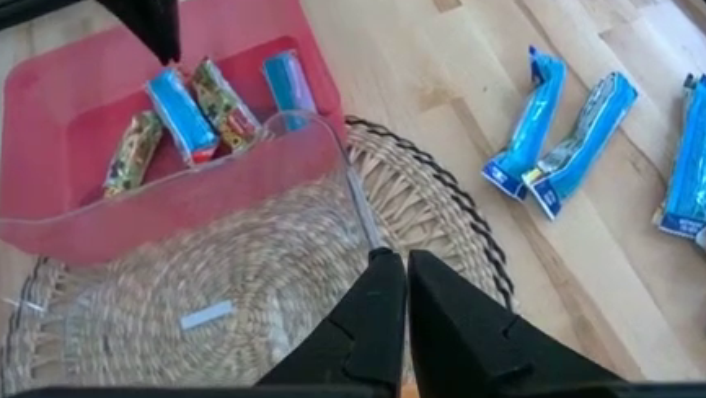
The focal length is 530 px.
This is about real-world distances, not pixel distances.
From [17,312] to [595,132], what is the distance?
0.458 metres

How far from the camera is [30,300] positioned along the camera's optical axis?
41.7 centimetres

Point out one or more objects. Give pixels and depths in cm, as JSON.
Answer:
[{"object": "pink tray", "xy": [57, 87], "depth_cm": 47.5}]

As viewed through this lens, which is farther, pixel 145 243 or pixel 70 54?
pixel 70 54

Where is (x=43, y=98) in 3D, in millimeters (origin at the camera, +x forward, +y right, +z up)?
(469, -273, 89)

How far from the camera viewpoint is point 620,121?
0.398 meters

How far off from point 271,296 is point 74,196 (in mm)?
206

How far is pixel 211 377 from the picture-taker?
36.5cm

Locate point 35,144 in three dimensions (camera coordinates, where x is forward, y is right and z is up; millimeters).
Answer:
(443, -264, 46)

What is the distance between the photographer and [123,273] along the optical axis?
1.355ft

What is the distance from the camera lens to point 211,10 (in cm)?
47.2

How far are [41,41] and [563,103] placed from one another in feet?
1.721

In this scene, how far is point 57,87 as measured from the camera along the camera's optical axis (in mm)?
475

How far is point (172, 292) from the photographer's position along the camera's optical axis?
1.308 feet

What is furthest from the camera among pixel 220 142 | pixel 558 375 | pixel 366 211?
pixel 220 142

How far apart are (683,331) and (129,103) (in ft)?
1.576

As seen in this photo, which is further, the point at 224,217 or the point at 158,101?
the point at 158,101

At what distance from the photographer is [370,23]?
49.5 centimetres
